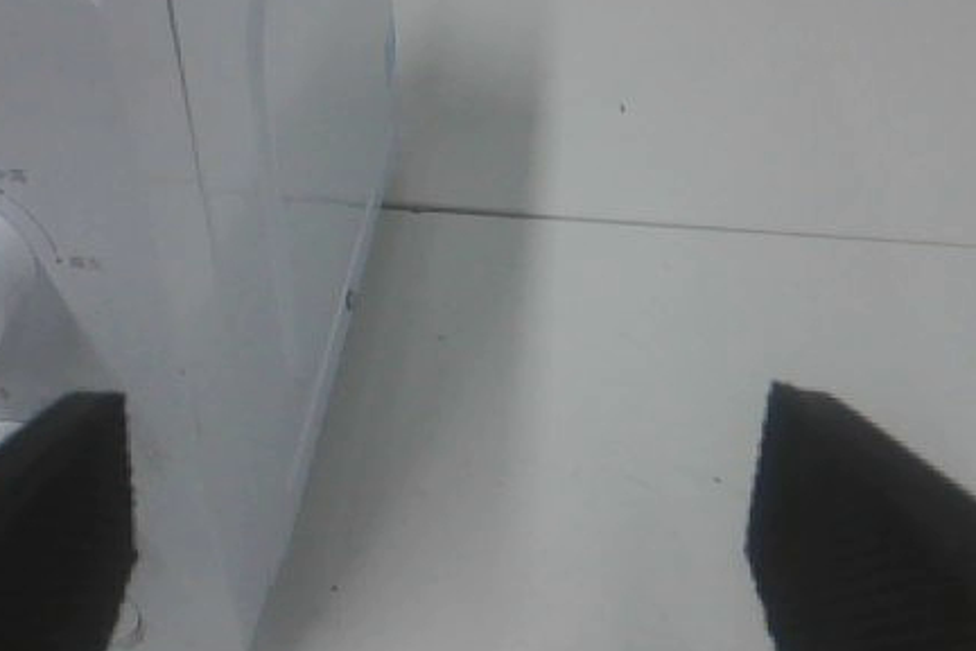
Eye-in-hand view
**Question:** Is the microwave @ column 53, row 23 right of the gripper or left of it?
**Answer:** left

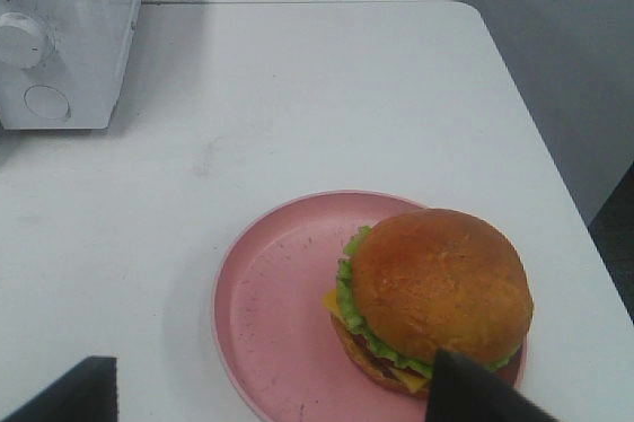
**Question:** Is the burger @ column 437, row 288 right of the gripper or left of it?
**Answer:** right

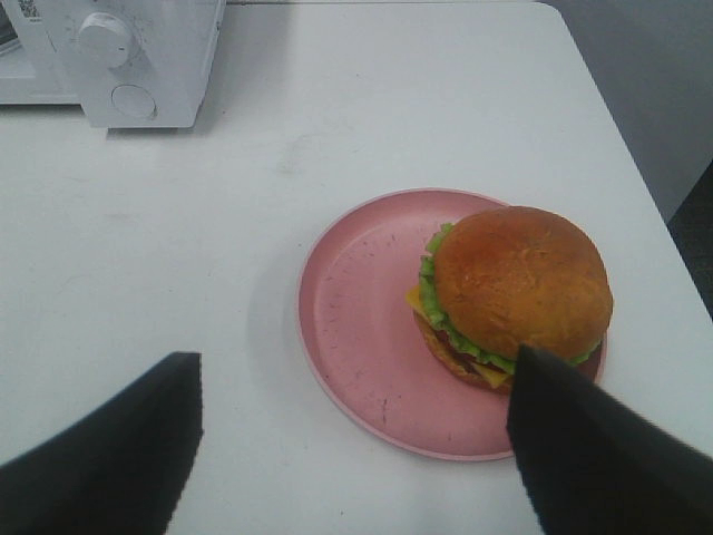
**Question:** Is the burger @ column 515, row 291 right of the gripper or left of it?
**Answer:** right

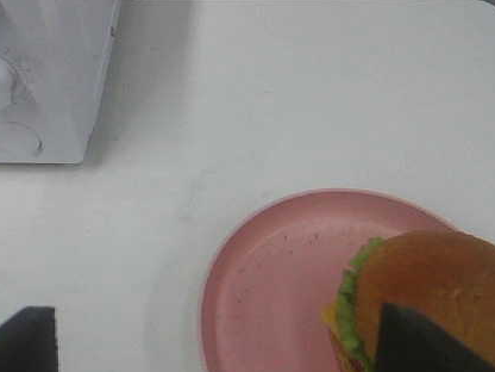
**Question:** Is the pink plate @ column 270, row 312 right of the gripper or left of it?
**Answer:** right

